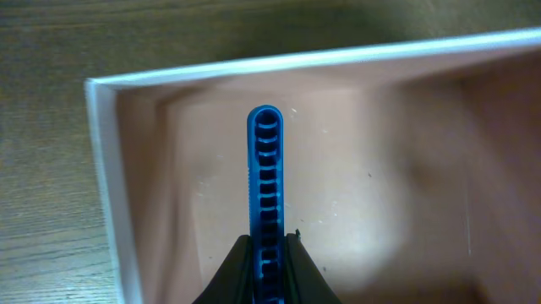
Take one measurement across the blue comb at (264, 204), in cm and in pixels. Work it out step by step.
Actual size: about 1.0 cm
Edge pixels: (249, 204), (283, 204)
Apparent size = 283 - 249 = 34 px
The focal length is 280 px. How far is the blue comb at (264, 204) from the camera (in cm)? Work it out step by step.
Distance from the camera = focal length * actual size / apparent size = 280 * 1.0 / 34 = 8.2 cm
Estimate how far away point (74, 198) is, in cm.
18.7
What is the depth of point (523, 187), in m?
0.14
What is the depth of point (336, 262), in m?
0.19
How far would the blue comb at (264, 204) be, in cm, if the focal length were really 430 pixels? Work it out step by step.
Distance from the camera = focal length * actual size / apparent size = 430 * 1.0 / 34 = 12.6 cm
